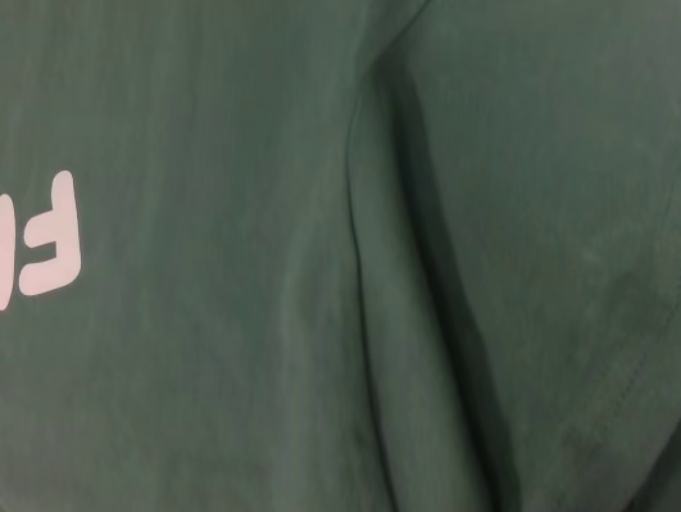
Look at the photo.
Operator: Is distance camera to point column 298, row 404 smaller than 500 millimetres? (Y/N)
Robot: Y
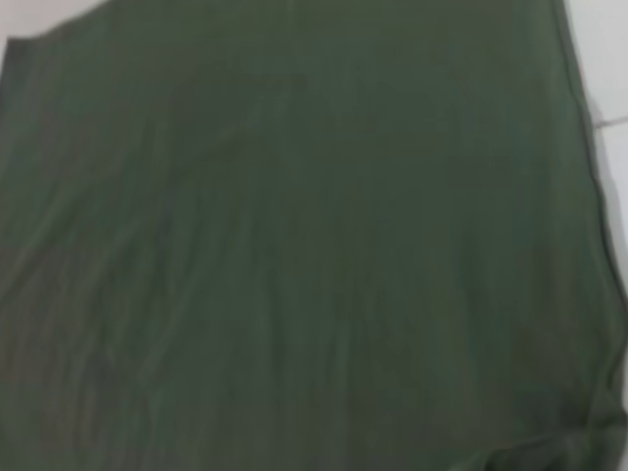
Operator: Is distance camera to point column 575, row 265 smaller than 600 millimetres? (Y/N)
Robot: Y
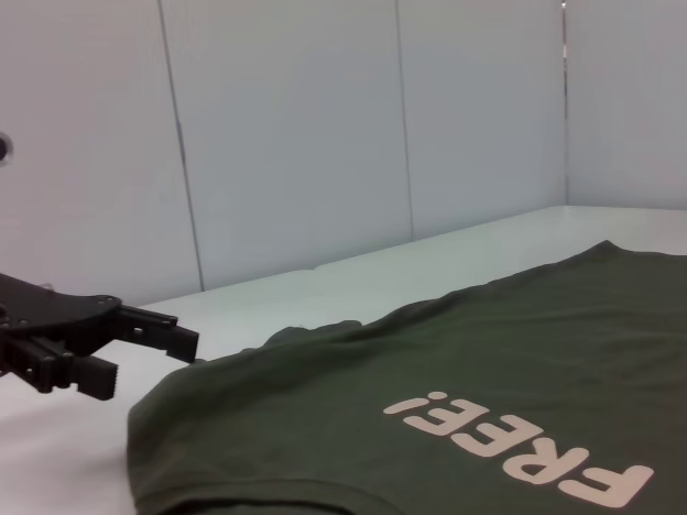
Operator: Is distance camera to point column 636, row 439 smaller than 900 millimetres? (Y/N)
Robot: Y
